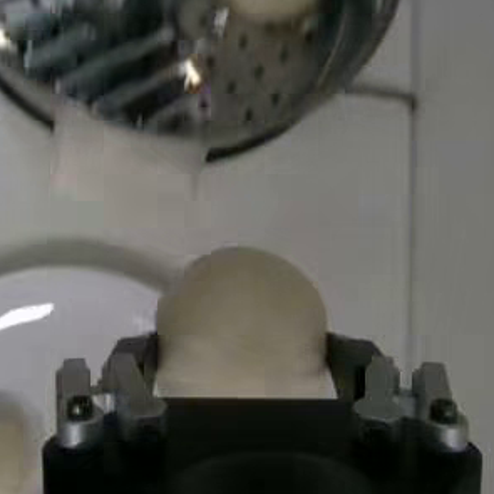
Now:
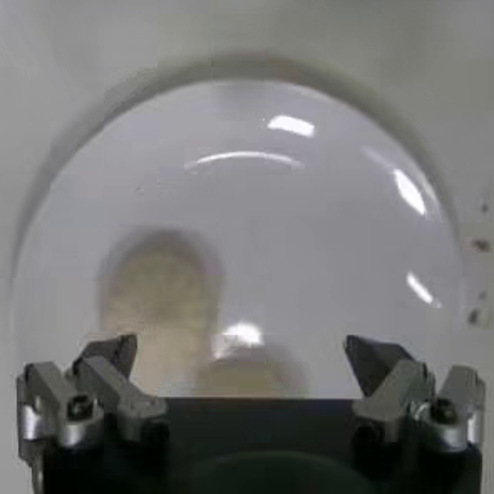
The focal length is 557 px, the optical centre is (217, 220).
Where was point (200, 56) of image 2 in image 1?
[27, 241]
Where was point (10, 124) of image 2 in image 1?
out of view
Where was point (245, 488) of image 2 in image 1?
on the gripper
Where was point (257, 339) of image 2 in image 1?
hidden
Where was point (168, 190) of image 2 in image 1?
out of view
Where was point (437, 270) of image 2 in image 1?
hidden
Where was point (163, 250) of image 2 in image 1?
out of view
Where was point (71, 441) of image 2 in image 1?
on the gripper
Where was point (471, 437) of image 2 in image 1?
on the gripper
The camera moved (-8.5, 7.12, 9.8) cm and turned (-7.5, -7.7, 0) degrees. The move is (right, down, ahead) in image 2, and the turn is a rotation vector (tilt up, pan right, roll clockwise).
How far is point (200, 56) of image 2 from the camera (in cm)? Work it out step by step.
In image 1: (27, 241)
Lens distortion: small
With the camera's turn undone = (27, 241) rotated by (7.5, 7.7, 0) degrees = (107, 168)
Disparity in y = 168 - 56 = 112 px
Pixels from centre = 168 - 220 = -52 px
Depth = (focal length * move down - pixels from centre * move ahead) / disparity = (557 * 7.12 - (-52) * 9.8) / 112 = (3965.84 - (-509.6)) / 112 = 4475.44 / 112 = 40.0 cm
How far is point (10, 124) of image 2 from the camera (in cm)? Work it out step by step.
In image 1: out of view, so can't triangulate
Depth by eye ~ 37.7 cm
